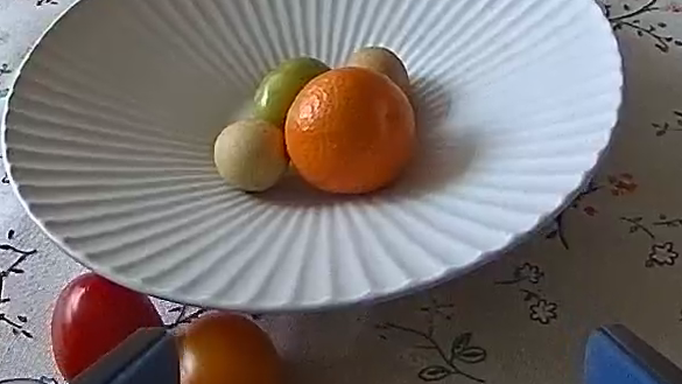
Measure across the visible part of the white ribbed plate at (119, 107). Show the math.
Real span: about 19.7 cm
Opposite edges: (6, 158), (619, 64)
Apparent span = sqrt((619 - 6)^2 + (158 - 64)^2) = 620 px
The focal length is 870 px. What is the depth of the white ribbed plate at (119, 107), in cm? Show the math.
Depth = focal length * real span / apparent span = 870 * 19.7 / 620 = 27.6 cm
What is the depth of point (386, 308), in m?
0.253
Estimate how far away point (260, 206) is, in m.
0.279
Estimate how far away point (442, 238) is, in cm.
23.4
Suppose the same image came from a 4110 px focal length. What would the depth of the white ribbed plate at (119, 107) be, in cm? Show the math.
Depth = focal length * real span / apparent span = 4110 * 19.7 / 620 = 130.6 cm
